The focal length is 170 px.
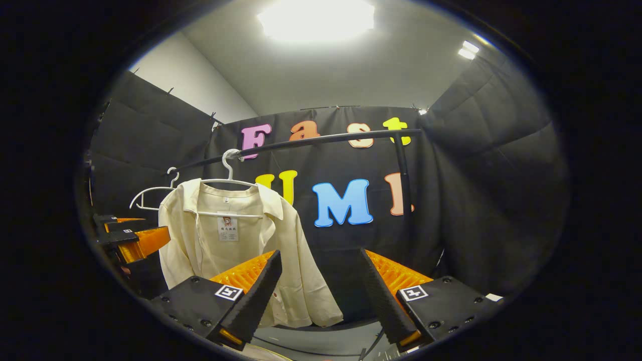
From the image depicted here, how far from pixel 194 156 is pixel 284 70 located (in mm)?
1875

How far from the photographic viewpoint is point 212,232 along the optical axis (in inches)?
12.09

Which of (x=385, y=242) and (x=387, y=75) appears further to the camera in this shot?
(x=387, y=75)

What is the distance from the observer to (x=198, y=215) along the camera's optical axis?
0.868 feet

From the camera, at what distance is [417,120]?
1018 mm

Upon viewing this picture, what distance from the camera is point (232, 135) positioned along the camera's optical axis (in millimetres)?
1139

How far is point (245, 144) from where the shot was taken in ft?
3.617

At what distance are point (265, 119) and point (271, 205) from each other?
1.103 metres

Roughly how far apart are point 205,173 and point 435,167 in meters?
1.634

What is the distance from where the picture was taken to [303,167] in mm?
1015

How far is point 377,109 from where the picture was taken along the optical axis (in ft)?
3.613

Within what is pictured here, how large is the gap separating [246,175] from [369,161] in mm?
846

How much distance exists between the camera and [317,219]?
0.914 metres

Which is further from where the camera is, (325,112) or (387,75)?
(387,75)

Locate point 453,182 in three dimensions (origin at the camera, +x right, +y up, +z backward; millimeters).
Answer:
(755, 13, -702)

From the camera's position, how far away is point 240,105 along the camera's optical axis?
2.271 metres

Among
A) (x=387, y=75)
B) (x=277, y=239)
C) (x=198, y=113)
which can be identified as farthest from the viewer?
(x=387, y=75)

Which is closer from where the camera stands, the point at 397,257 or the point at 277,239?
the point at 277,239

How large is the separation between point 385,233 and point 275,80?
105.38 inches

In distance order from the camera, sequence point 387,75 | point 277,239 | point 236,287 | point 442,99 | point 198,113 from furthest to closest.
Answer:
1. point 387,75
2. point 198,113
3. point 442,99
4. point 277,239
5. point 236,287

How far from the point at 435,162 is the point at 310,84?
7.373ft

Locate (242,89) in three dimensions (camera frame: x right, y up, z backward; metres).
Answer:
(-1.382, 1.846, -2.054)

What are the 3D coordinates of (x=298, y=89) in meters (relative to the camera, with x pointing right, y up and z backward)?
(-0.403, 1.766, -2.202)
